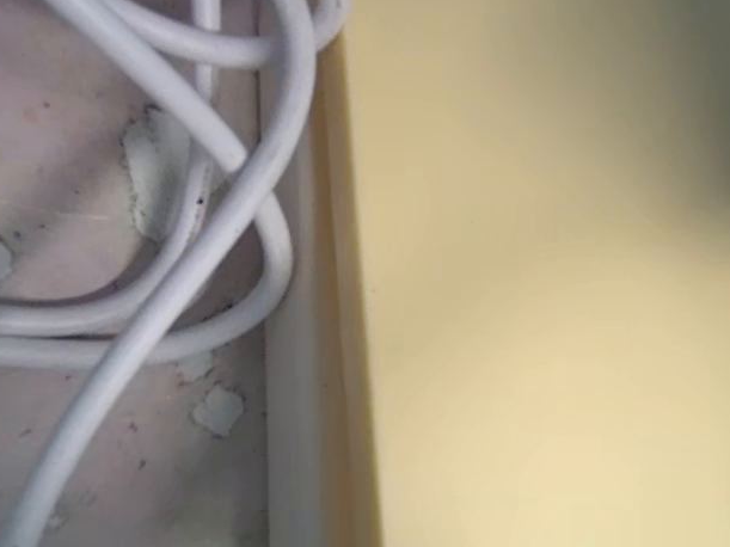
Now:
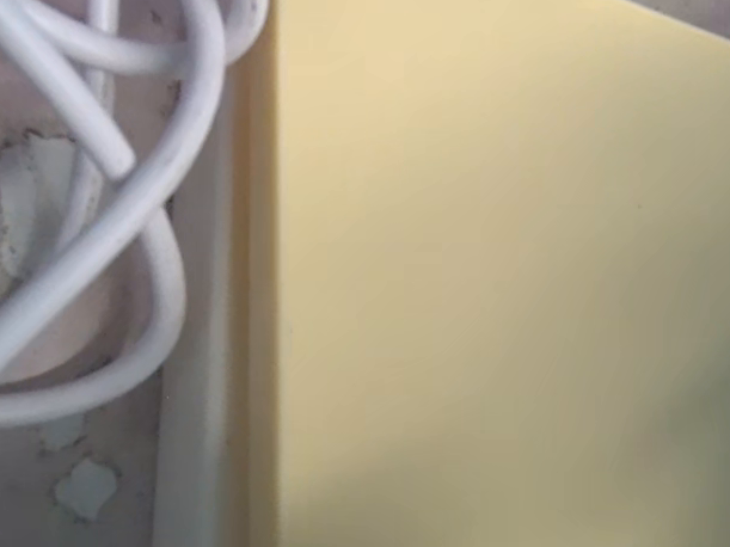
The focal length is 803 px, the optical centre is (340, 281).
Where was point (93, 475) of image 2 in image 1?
[224, 400]
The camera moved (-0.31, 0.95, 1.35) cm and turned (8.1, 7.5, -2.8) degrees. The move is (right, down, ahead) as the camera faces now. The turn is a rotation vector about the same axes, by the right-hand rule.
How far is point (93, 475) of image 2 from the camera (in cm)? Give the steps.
In image 1: (224, 400)
Lens distortion: small, but non-square pixels can throw off triangulation
Estimated depth ≈ 10.6 cm
